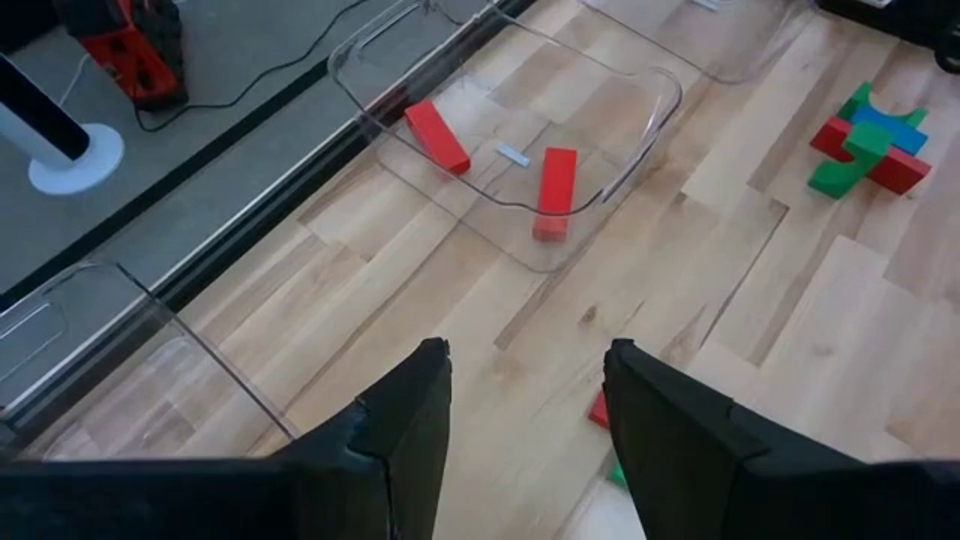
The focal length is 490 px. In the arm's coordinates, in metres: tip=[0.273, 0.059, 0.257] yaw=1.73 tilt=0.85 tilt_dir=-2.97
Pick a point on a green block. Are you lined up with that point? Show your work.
Green block: at (867, 143)
Spot straight below the gripper: (505, 484)
Gap right in the image ≈ 0.300 m
Gap up in the image ≈ 0.248 m
Image right, in the arm's axes = (cos(yaw), sin(yaw)) = (cos(1.73), sin(1.73)) = (-0.159, 0.987)
Image up, in the arm's axes = (-sin(yaw), cos(yaw)) = (-0.987, -0.159)
Move = gap right · image right + gap up · image up = 0.300 · (-0.159, 0.987) + 0.248 · (-0.987, -0.159) = (-0.292, 0.257) m
Goal = tip + move = (0.273, 0.059) + (-0.292, 0.257) = (-0.019, 0.316) m
Length of the move = √((-0.292)² + 0.257²) = 0.389 m
Lined up (within 0.02 m)? 0.389 ≥ 0.02, so no
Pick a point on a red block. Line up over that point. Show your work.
Red block: at (425, 120)
Spot straight below the gripper: (505, 484)
Gap right in the image ≈ -0.072 m
Gap up in the image ≈ 0.325 m
Image right, in the arm's axes = (cos(yaw), sin(yaw)) = (cos(1.73), sin(1.73)) = (-0.159, 0.987)
Image up, in the arm's axes = (-sin(yaw), cos(yaw)) = (-0.987, -0.159)
Move = gap right · image right + gap up · image up = -0.072 · (-0.159, 0.987) + 0.325 · (-0.987, -0.159) = (-0.309, -0.123) m
Goal = tip + move = (0.273, 0.059) + (-0.309, -0.123) = (-0.036, -0.064) m
Length of the move = √((-0.309)² + (-0.123)²) = 0.333 m
Lined up to begin with (within 0.02 m)? 0.333 ≥ 0.02, so no
